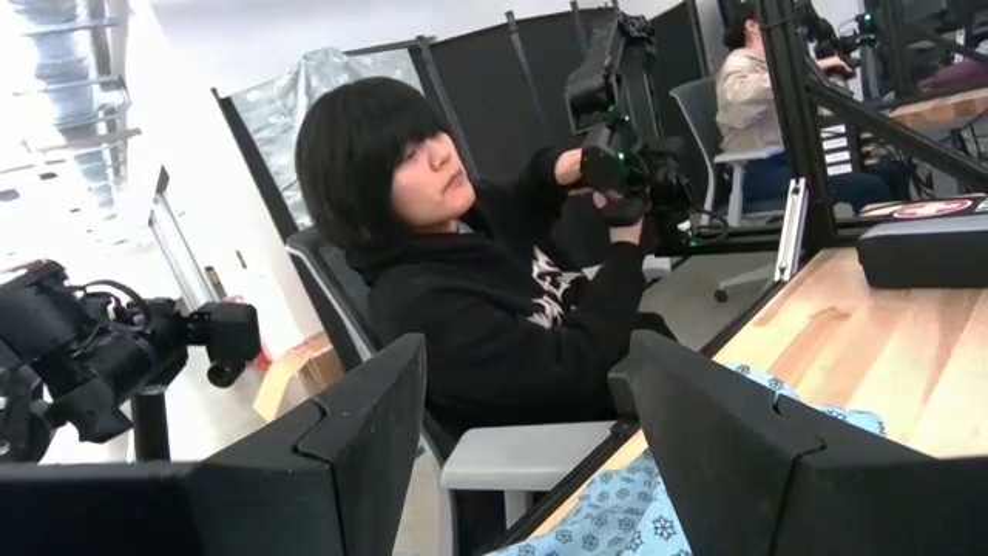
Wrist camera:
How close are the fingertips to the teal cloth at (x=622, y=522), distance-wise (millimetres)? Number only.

295

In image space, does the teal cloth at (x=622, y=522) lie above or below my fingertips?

below

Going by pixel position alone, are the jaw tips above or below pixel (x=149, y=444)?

above

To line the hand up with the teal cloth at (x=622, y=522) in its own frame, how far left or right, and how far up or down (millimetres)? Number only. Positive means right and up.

(81, -227)

